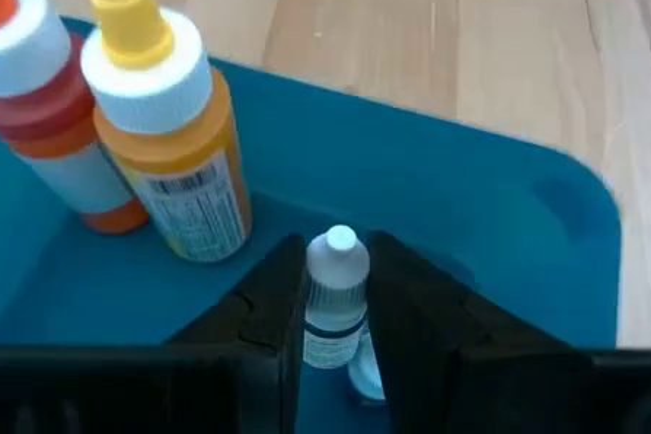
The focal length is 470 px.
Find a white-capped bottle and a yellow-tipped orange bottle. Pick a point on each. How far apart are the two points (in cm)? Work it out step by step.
White-capped bottle: pixel (338, 257), depth ≈ 9.6 cm
Yellow-tipped orange bottle: pixel (163, 112), depth ≈ 10.5 cm
Gap across the image ≈ 4.9 cm
Depth gap = 10.5 - 9.6 = 0.9 cm
Distance = sqrt(gap across the image^2 + depth gap^2) = sqrt(4.9^2 + 0.9^2) = 5.0 cm
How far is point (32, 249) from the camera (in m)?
0.183
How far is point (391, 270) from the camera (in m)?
0.087
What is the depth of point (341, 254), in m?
0.095
